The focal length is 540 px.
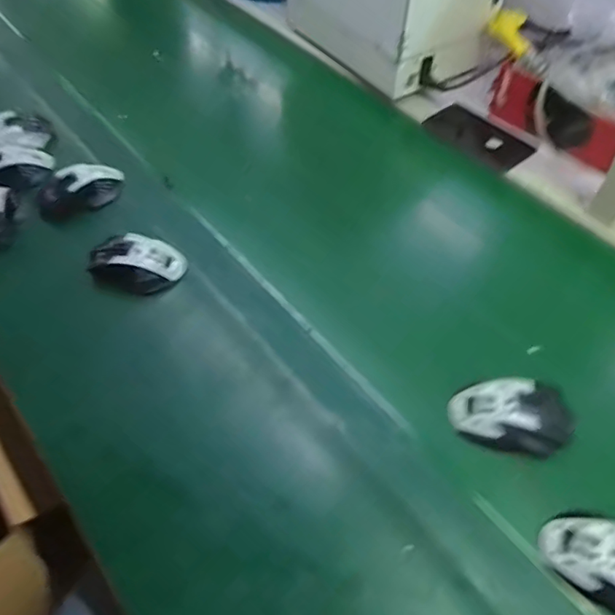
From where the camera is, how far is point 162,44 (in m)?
1.419

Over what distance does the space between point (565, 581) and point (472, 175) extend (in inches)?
30.55

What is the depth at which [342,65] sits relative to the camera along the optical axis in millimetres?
954

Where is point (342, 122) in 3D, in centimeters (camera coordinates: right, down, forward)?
(6.9, -36.0, 104.3)

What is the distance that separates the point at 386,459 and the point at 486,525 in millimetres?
106

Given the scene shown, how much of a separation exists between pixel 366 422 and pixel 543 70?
0.573 m

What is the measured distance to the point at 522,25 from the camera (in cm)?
83.6

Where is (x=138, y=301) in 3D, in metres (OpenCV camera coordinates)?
(-0.200, -0.007, 0.633)

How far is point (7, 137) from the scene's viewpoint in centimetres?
77.4

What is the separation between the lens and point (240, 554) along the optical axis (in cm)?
47.5

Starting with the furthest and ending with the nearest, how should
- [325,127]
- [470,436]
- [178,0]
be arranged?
1. [178,0]
2. [325,127]
3. [470,436]

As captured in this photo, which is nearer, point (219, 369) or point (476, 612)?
point (476, 612)

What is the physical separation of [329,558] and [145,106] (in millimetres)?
1417

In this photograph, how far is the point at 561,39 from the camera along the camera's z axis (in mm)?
818

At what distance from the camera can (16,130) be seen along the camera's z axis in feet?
2.567

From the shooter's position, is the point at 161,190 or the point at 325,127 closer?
the point at 161,190

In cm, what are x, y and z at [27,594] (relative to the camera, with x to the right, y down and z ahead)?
(-30.1, 30.8, 57.6)

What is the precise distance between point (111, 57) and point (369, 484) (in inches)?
53.55

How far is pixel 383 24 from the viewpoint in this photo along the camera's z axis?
813 millimetres

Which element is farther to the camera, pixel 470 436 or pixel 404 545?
pixel 470 436

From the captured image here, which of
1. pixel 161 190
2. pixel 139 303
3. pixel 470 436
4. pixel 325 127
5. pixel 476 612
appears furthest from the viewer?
pixel 325 127

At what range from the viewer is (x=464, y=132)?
1.029 meters

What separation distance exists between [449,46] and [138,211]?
0.556 meters
